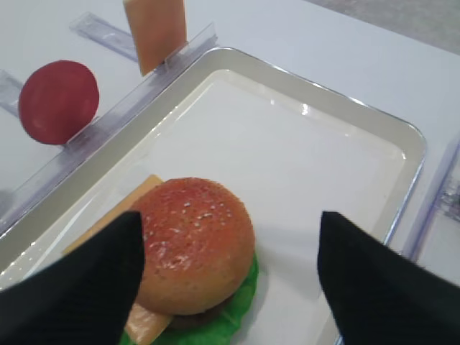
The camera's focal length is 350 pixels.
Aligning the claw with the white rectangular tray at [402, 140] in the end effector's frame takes 17 centimeters right and 4 centimeters down.
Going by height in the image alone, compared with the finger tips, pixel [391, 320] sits lower.
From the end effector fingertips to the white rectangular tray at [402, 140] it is 28 centimeters.
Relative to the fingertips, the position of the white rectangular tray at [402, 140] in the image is higher.
